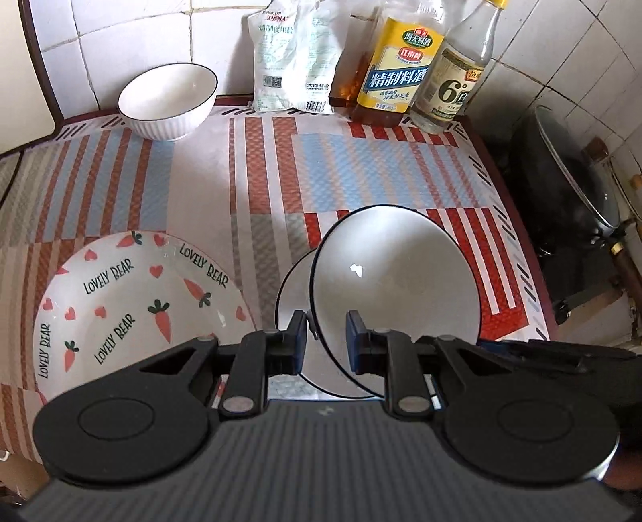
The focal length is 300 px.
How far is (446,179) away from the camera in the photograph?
1.243 ft

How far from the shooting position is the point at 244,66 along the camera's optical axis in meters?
0.332

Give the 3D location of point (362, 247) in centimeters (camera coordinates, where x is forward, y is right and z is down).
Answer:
(18.3, 2.4, 0.0)

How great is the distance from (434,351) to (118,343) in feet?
0.754

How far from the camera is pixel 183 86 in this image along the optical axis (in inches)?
11.90

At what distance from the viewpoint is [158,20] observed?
231 mm

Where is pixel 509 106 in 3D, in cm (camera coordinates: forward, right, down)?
(45.5, 36.5, -27.6)

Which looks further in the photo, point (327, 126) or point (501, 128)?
point (501, 128)

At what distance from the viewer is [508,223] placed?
0.376 meters

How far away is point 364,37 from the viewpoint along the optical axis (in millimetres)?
312

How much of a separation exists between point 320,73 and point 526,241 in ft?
1.213

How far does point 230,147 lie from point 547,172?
0.437 m

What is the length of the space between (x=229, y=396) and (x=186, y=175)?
0.286 m

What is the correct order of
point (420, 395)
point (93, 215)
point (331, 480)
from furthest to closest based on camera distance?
point (93, 215)
point (420, 395)
point (331, 480)

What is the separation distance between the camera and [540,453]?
0.036 meters

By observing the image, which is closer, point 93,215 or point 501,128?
point 93,215

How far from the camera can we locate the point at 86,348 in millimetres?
179

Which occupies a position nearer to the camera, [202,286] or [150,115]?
[202,286]

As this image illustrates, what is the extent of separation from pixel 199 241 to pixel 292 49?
0.797 feet

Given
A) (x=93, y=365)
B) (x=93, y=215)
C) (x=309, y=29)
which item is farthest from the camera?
(x=309, y=29)

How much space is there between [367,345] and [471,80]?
381 mm

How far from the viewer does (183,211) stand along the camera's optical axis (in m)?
0.276

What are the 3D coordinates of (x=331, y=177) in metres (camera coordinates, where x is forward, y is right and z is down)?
(0.330, 0.009, -0.079)
